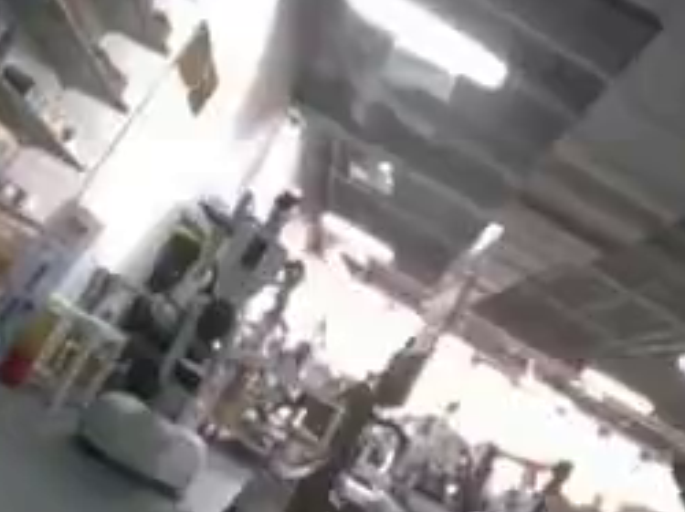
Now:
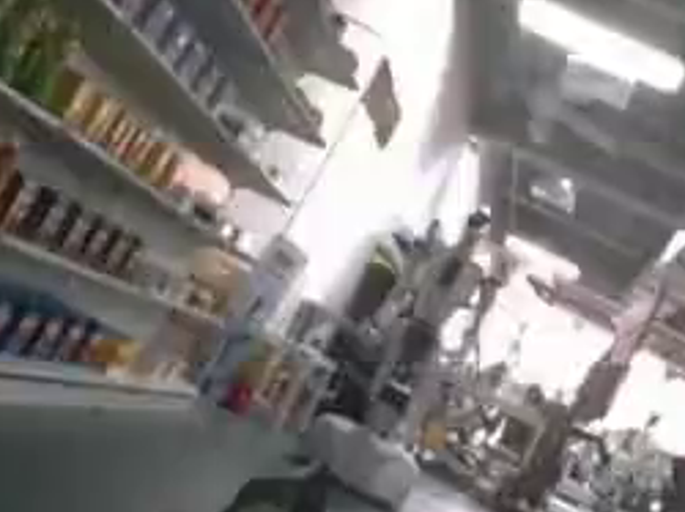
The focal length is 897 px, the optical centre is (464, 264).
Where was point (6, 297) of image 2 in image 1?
out of view
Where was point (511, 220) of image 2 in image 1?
[329, 197]
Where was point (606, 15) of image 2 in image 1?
[434, 5]
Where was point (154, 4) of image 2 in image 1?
out of view
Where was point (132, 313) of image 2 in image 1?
out of view
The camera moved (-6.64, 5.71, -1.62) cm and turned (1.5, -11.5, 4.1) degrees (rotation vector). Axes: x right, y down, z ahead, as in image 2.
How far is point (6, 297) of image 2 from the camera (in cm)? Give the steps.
In image 1: out of view, so can't triangulate
Depth ≈ 247.1 cm
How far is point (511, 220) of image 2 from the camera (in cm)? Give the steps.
In image 1: (329, 197)
Lens distortion: small
Without the rotation = (329, 197) rotated by (-1.5, 11.5, -4.1) degrees = (506, 224)
Parallax in x = 506 - 511 = -5 px, too small to triangulate
Depth ≈ 813.5 cm
